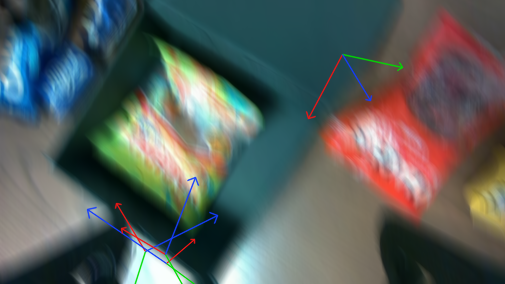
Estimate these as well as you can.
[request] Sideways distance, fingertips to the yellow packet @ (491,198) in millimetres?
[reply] right: 223 millimeters
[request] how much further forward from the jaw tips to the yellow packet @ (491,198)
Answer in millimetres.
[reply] 122 millimeters
